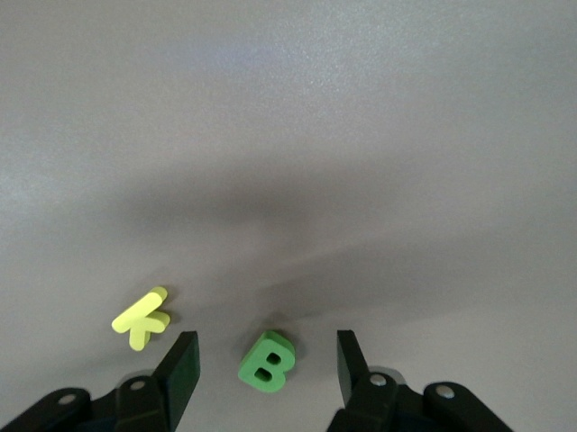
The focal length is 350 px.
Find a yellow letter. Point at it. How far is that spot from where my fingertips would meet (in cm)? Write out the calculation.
Where the fingertips would meet: at (267, 344), depth ≈ 16.4 cm
Yellow letter: at (142, 317), depth ≈ 15.9 cm
Forward = object depth − fingertip depth = 15.9 − 16.4 = -0.5 cm
Right of the fingertips ≈ -5.7 cm
Down from the fingertips ≈ -1.4 cm
Total distance = √(forward² + right² + down²) = √((-0.5)² + (-5.7)² + (-1.4)²) = 5.9 cm
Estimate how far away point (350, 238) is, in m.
0.15
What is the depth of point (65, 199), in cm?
15.1
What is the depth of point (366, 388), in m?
0.11
